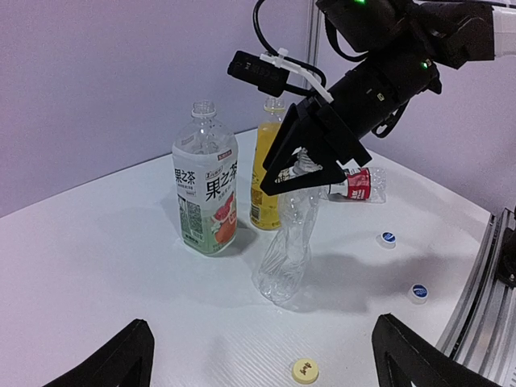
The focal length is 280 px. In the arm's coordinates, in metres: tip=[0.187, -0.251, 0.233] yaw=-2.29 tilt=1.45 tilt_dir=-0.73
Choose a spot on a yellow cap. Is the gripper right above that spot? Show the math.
Yellow cap: at (305, 371)
Where the gripper would land: below the image
Error right in the image ≈ 0.074 m
Error up in the image ≈ 0.058 m
Image right, in the arm's axes = (cos(yaw), sin(yaw)) = (cos(-2.29), sin(-2.29)) = (-0.659, -0.752)
Image up, in the arm's axes = (-sin(yaw), cos(yaw)) = (0.752, -0.659)
Move = error right · image right + error up · image up = 0.074 · (-0.659, -0.752) + 0.058 · (0.752, -0.659) = (-0.005, -0.094) m
Target = tip + move = (0.187, -0.251) + (-0.005, -0.094) = (0.182, -0.345) m
Distance to move = √((-0.005)² + (-0.094)²) = 0.094 m
Lined up (within 0.02 m)? 0.094 ≥ 0.02, so no
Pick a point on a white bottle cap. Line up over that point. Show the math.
White bottle cap: at (418, 293)
Where the gripper would land: below the image
Error right in the image ≈ 0.259 m
Error up in the image ≈ 0.151 m
Image right, in the arm's axes = (cos(yaw), sin(yaw)) = (cos(-2.29), sin(-2.29)) = (-0.659, -0.752)
Image up, in the arm's axes = (-sin(yaw), cos(yaw)) = (0.752, -0.659)
Move = error right · image right + error up · image up = 0.259 · (-0.659, -0.752) + 0.151 · (0.752, -0.659) = (-0.057, -0.294) m
Target = tip + move = (0.187, -0.251) + (-0.057, -0.294) = (0.130, -0.545) m
Distance to move = √((-0.057)² + (-0.294)²) = 0.299 m
Lined up to begin with (within 0.02 m)? 0.299 ≥ 0.02, so no
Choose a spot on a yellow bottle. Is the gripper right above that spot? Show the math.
Yellow bottle: at (264, 205)
Where the gripper would land: below the image
Error right in the image ≈ 0.030 m
Error up in the image ≈ 0.312 m
Image right, in the arm's axes = (cos(yaw), sin(yaw)) = (cos(-2.29), sin(-2.29)) = (-0.659, -0.752)
Image up, in the arm's axes = (-sin(yaw), cos(yaw)) = (0.752, -0.659)
Move = error right · image right + error up · image up = 0.030 · (-0.659, -0.752) + 0.312 · (0.752, -0.659) = (0.215, -0.228) m
Target = tip + move = (0.187, -0.251) + (0.215, -0.228) = (0.402, -0.479) m
Distance to move = √(0.215² + (-0.228)²) = 0.313 m
Lined up (within 0.02 m)? 0.313 ≥ 0.02, so no
